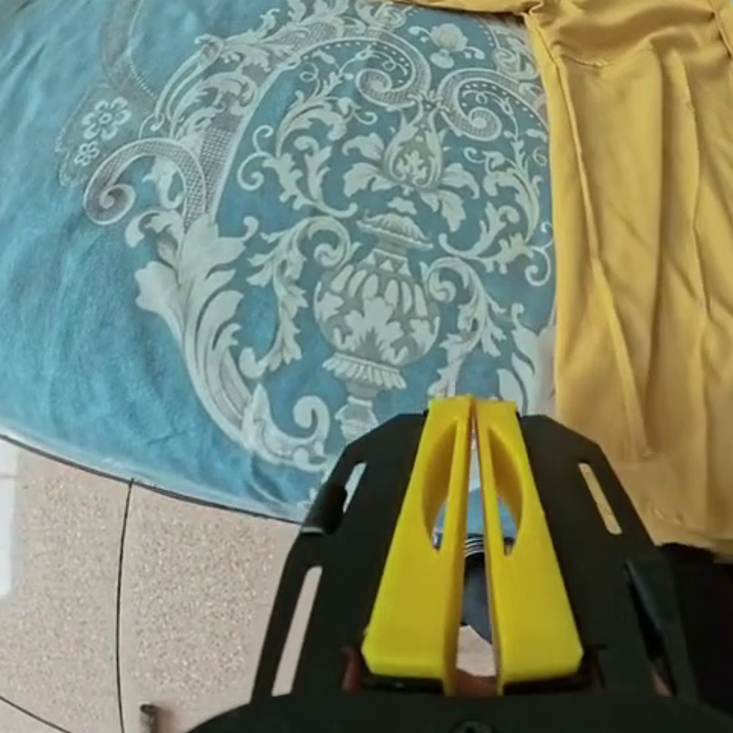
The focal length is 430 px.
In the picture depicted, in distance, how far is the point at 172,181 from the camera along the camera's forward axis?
26.9cm

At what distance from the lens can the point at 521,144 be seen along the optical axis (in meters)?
0.301

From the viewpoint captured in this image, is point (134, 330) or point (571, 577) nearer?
point (571, 577)

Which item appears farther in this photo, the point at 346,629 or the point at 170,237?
the point at 170,237

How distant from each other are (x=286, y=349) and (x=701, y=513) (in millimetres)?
314

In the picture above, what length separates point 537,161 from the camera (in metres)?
0.299

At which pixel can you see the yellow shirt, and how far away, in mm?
[712, 252], 302 mm

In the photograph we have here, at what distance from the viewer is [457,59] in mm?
316

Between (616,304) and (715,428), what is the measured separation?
0.436 ft

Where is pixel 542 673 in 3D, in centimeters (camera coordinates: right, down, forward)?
(2.5, 4.8, 5.1)

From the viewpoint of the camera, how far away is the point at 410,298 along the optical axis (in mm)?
264

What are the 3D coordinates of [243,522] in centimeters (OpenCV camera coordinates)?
(-24.6, 28.9, 78.0)

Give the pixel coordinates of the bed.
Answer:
(117, 179)

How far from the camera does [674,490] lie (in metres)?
0.240

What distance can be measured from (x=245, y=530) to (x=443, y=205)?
0.709 metres

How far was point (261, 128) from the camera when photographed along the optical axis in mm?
280

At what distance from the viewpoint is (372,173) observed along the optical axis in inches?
11.06

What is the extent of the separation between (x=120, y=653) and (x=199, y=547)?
32.3 cm

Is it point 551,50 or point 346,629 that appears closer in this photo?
point 346,629
